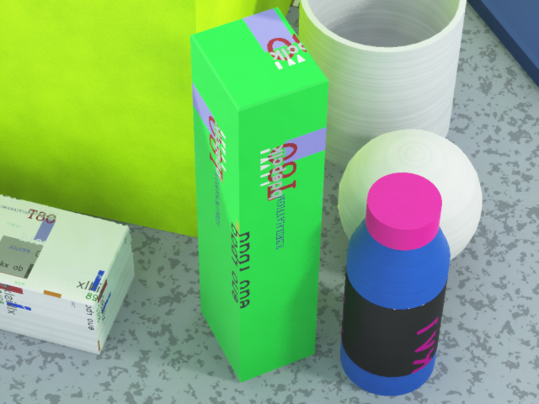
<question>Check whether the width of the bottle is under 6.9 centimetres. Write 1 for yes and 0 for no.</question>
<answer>1</answer>
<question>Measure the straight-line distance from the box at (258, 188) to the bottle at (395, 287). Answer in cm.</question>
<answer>About 7.6 centimetres.</answer>
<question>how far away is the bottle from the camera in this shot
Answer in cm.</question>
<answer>About 67.8 centimetres.</answer>
